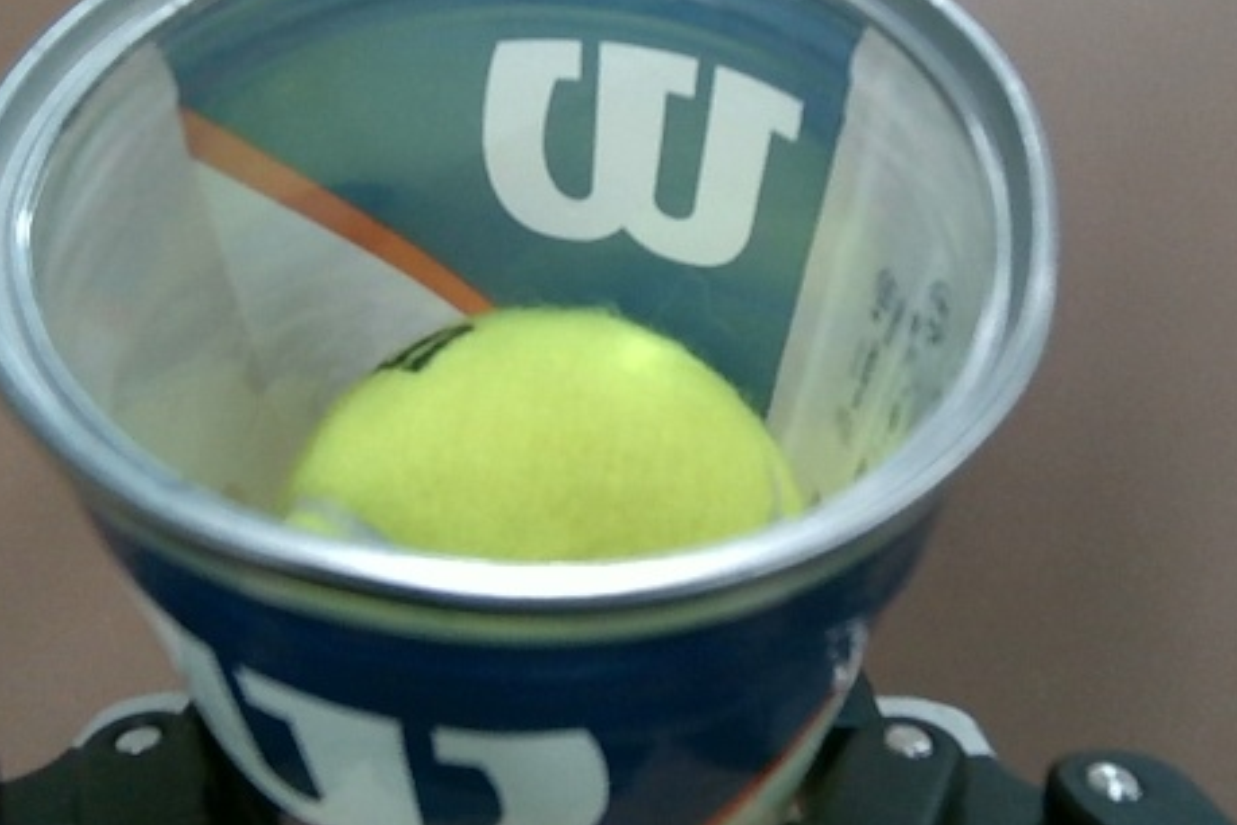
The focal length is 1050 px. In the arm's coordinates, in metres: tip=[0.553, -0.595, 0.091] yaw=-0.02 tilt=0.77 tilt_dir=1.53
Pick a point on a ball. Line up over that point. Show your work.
Ball: at (529, 432)
Where the gripper would land: (551, 670)
Offset right in the image ~ -0.002 m
Offset up in the image ~ 0.019 m
Image right, in the arm's axes = (cos(yaw), sin(yaw)) = (cos(-0.02), sin(-0.02)) = (1.000, -0.020)
Image up, in the arm's axes = (-sin(yaw), cos(yaw)) = (0.020, 1.000)
Move = offset right * image right + offset up * image up = -0.002 * (1.000, -0.020) + 0.019 * (0.020, 1.000) = (-0.002, 0.019) m
New position = tip + move = (0.553, -0.595) + (-0.002, 0.019) = (0.551, -0.576) m
Length of the move = sqrt((-0.002)**2 + 0.019**2) = 0.019 m
Lined up to begin with (within 0.02 m)? 0.019 < 0.02, so yes
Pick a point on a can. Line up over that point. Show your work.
Can: at (397, 103)
Where the gripper would land: (551, 670)
Offset right in the image ~ -0.018 m
Offset up in the image ~ 0.046 m
Image right, in the arm's axes = (cos(yaw), sin(yaw)) = (cos(-0.02), sin(-0.02)) = (1.000, -0.020)
Image up, in the arm's axes = (-sin(yaw), cos(yaw)) = (0.020, 1.000)
Move = offset right * image right + offset up * image up = -0.018 * (1.000, -0.020) + 0.046 * (0.020, 1.000) = (-0.017, 0.046) m
New position = tip + move = (0.553, -0.595) + (-0.017, 0.046) = (0.536, -0.549) m
Length of the move = sqrt((-0.017)**2 + 0.046**2) = 0.049 m
Lined up to begin with (within 0.02 m)? 0.049 >= 0.02, so no
